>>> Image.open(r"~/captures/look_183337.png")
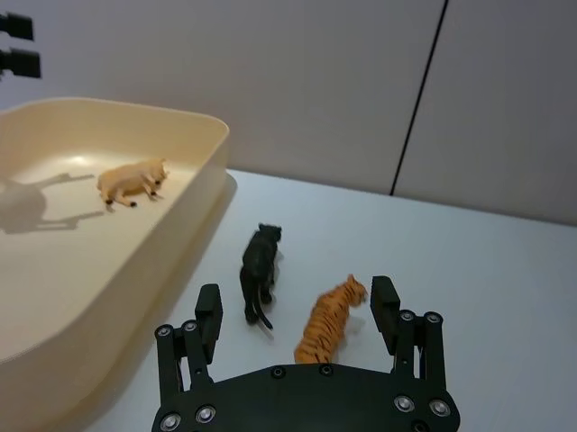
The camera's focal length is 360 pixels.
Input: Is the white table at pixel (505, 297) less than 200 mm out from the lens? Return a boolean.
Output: False
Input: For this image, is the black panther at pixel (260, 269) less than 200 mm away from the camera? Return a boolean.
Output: False
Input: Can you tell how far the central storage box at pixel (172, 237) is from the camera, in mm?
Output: 292 mm
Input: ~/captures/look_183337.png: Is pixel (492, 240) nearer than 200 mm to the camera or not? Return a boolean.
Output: False
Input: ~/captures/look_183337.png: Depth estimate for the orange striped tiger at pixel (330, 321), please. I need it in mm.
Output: 234 mm
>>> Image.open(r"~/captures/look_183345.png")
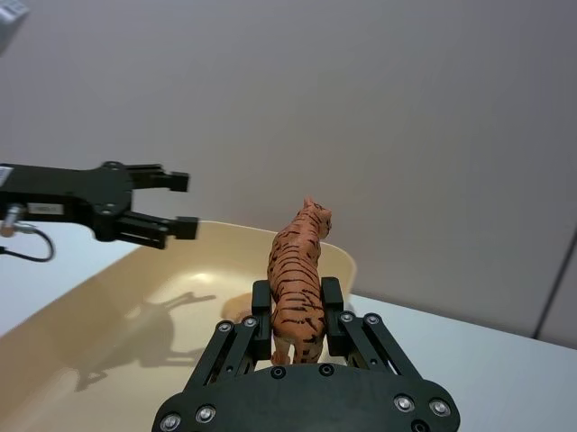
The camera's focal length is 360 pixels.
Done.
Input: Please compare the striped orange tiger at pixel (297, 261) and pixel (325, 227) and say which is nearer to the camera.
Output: The striped orange tiger at pixel (297, 261)
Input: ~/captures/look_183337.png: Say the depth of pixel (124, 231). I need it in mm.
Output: 368 mm
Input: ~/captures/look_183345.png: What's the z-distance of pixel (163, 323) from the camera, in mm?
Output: 413 mm
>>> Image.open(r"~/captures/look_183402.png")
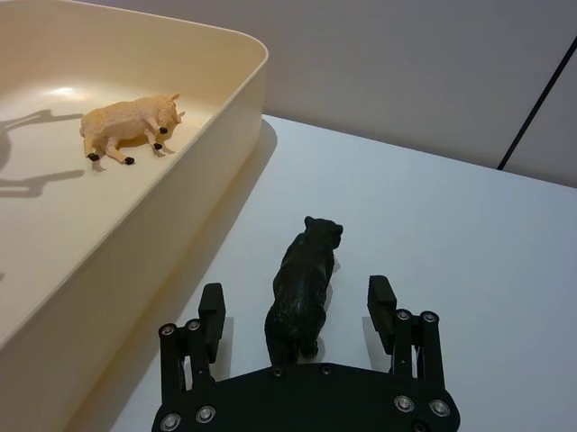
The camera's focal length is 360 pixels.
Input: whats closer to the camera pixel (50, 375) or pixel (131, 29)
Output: Pixel (50, 375)
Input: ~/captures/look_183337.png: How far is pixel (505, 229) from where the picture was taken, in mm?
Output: 430 mm
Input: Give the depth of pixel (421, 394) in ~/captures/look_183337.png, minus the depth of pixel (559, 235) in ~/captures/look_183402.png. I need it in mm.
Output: -155 mm
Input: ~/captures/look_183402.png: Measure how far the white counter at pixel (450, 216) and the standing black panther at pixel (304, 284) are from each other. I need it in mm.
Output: 164 mm
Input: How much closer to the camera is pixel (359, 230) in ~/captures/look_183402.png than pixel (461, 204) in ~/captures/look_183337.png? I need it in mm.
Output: 208 mm
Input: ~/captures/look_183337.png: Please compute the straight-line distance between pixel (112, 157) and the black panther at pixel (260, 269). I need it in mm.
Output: 318 mm
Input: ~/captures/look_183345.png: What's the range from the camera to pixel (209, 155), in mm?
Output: 474 mm
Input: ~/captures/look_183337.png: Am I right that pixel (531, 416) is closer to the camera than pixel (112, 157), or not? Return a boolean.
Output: True
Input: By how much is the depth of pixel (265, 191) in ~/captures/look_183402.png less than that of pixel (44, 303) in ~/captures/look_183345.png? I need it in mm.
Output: 189 mm
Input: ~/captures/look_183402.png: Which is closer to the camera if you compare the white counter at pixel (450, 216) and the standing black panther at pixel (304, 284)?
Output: The standing black panther
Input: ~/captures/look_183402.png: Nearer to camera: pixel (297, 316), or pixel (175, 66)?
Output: Pixel (297, 316)
